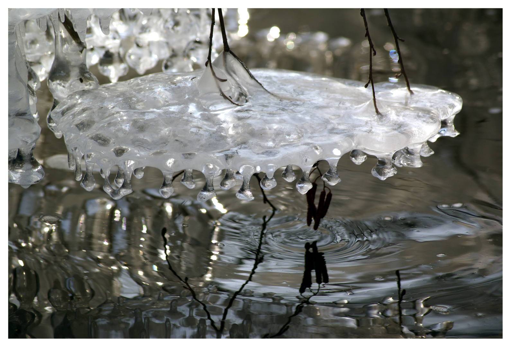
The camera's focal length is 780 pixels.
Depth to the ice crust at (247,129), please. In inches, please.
Its depth is about 19.7 in.
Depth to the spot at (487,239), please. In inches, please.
Its depth is about 24.0 in.
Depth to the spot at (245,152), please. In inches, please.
Its depth is about 19.2 in.
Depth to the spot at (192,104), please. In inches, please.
Its depth is about 20.9 in.
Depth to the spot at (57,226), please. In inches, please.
Its depth is about 25.0 in.
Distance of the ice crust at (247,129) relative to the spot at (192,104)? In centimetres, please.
It's about 5.2 cm.
